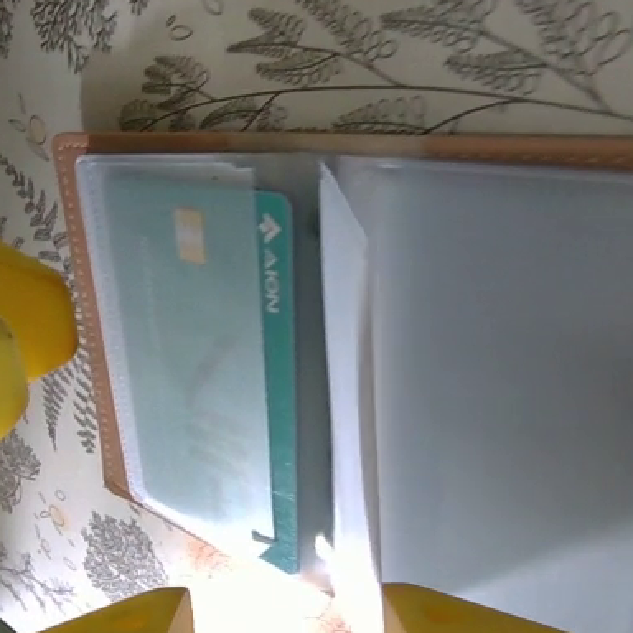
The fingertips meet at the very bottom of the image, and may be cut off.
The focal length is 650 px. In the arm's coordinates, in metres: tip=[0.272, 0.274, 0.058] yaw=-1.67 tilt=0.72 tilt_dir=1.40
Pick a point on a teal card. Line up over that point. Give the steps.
Teal card: pixel (198, 373)
Where the gripper would land: (420, 498)
Error right in the image ≈ -0.054 m
Error up in the image ≈ 0.014 m
Image right, in the arm's axes = (cos(yaw), sin(yaw)) = (cos(-1.67), sin(-1.67)) = (-0.099, -0.995)
Image up, in the arm's axes = (-sin(yaw), cos(yaw)) = (0.995, -0.099)
Move = error right × image right + error up × image up = -0.054 × (-0.099, -0.995) + 0.014 × (0.995, -0.099) = (0.019, 0.052) m
Goal = tip + move = (0.272, 0.274) + (0.019, 0.052) = (0.291, 0.326) m
Distance to move = √(0.019² + 0.052²) = 0.055 m
Lined up to begin with (within 0.02 m)? 0.055 ≥ 0.02, so no
